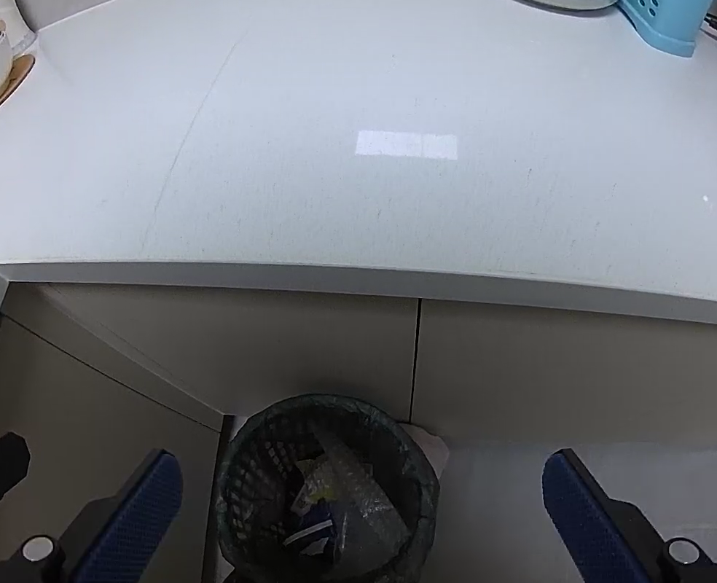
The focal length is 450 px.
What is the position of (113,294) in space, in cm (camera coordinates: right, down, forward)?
(-25.0, -0.2, 41.1)

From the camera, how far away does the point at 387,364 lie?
51.1cm

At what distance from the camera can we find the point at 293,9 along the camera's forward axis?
453mm

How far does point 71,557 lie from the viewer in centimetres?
5.8

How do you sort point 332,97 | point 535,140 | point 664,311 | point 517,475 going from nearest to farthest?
point 664,311
point 535,140
point 332,97
point 517,475

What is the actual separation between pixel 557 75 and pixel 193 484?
94.3 cm

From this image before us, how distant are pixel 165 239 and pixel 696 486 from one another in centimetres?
129.9

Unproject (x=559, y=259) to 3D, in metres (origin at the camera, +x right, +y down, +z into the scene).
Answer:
(0.131, -0.023, 0.272)

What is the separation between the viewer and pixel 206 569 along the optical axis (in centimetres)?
86.7

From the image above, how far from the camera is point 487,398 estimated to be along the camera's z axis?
1.967 feet

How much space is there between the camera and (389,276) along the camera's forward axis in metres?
0.287

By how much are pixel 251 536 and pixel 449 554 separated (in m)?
0.574

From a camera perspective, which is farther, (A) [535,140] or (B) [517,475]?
(B) [517,475]

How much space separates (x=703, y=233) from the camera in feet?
0.896

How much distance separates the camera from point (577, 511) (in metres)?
0.080

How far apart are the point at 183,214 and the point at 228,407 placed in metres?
0.669

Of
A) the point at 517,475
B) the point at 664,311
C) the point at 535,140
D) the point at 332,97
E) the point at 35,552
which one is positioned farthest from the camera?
the point at 517,475

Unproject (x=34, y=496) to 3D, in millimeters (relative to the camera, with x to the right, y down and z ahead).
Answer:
(-398, 238, 398)

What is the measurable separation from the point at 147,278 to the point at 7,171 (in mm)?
289

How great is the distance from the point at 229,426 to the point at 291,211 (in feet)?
2.889

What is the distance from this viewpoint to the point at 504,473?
3.144 feet

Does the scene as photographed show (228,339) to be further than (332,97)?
Yes
